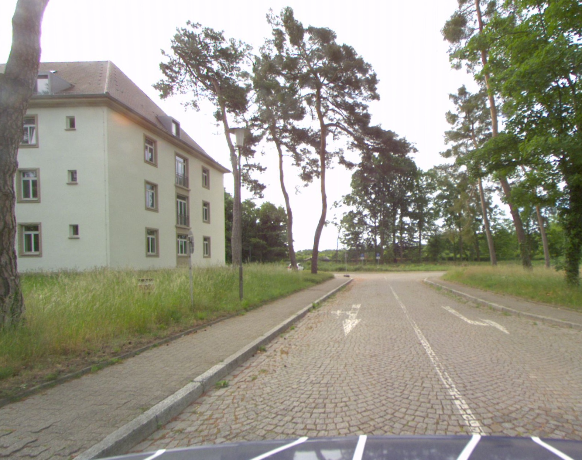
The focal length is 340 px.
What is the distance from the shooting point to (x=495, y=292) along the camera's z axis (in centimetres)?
1326

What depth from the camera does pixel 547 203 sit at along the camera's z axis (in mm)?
11509

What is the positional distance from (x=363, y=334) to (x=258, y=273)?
9.68 m

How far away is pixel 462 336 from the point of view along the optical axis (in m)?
6.46

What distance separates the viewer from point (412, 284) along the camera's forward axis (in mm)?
22247

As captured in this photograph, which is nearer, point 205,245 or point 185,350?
point 185,350

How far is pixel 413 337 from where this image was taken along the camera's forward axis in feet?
21.5

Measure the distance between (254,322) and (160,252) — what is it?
2227 cm

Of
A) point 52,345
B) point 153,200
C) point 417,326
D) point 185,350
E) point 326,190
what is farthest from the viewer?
point 153,200

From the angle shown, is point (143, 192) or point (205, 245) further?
point (205, 245)

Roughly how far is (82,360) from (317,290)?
528 inches

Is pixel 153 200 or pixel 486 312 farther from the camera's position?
pixel 153 200

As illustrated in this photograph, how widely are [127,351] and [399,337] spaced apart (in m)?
4.93

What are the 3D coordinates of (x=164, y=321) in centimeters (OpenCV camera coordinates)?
(-253, 194, 760)

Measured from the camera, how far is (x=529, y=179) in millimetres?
12988

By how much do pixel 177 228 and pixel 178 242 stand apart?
48.8 inches

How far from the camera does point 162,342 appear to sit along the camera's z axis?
21.6ft

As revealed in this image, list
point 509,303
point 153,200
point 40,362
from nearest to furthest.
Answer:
1. point 40,362
2. point 509,303
3. point 153,200

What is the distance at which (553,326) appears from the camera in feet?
22.7

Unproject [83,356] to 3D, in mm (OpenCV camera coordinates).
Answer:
(-3036, 1952, 5713)

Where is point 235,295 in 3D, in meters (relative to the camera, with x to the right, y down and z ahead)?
(-1.66, 2.12, 11.20)

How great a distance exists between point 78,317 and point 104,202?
66.9 feet

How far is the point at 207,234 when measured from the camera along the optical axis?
121 feet
